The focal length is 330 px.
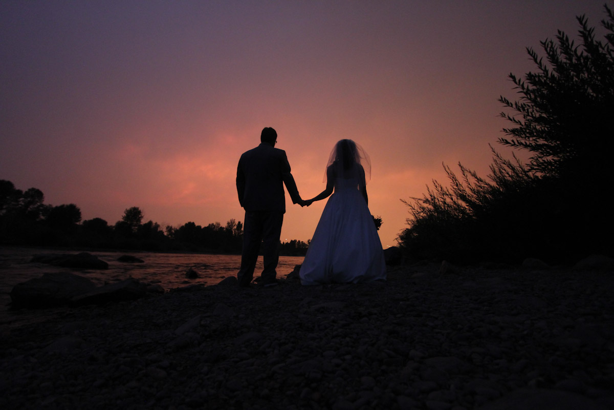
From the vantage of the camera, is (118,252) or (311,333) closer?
(311,333)

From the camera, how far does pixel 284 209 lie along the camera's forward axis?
6.18 m

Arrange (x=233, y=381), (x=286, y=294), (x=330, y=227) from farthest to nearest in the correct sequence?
(x=330, y=227) > (x=286, y=294) > (x=233, y=381)

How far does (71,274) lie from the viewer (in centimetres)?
693

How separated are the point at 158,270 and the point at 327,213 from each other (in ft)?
34.7

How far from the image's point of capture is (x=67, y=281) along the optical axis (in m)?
6.46

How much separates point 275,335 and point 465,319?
1603 mm

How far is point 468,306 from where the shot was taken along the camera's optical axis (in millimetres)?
3174

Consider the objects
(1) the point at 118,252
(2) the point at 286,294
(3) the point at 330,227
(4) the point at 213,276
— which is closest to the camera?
(2) the point at 286,294

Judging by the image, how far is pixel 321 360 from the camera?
2213 millimetres

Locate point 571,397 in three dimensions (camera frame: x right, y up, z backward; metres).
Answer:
(1.11, -0.81, -1.37)

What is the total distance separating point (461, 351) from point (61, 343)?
11.4 ft

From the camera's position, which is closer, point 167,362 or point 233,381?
point 233,381

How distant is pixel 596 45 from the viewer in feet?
17.5

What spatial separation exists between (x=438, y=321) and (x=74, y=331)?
3958 millimetres

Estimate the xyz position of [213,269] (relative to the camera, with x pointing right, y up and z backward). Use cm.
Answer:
(-428, -295, -1495)

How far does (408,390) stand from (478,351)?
0.66 m

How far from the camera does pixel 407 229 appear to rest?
1379 centimetres

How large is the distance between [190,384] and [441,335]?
1.81m

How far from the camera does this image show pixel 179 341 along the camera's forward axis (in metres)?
2.82

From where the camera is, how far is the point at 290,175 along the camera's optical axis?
6.30 m

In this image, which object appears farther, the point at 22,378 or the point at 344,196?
the point at 344,196

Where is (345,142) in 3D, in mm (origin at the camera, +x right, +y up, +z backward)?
(706, 1160, -6035)
